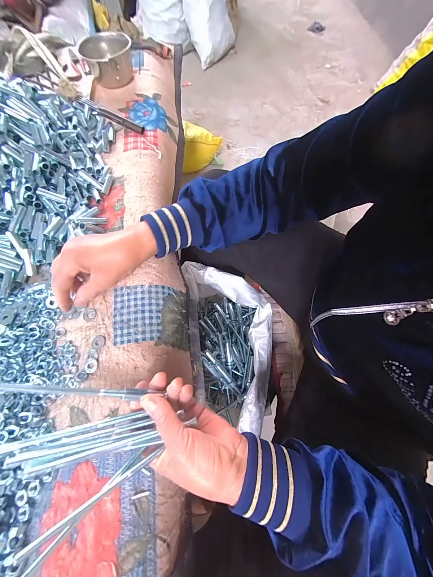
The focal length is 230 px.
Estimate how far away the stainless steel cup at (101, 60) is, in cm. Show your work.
Edge pixels: (108, 31), (108, 89)
True size ≈ 14.0 cm
Size in the image = 89 - 31 = 58 px
Distance from the camera = focal length · true size / size in the image = 230 · 14.0 / 58 = 55.5 cm
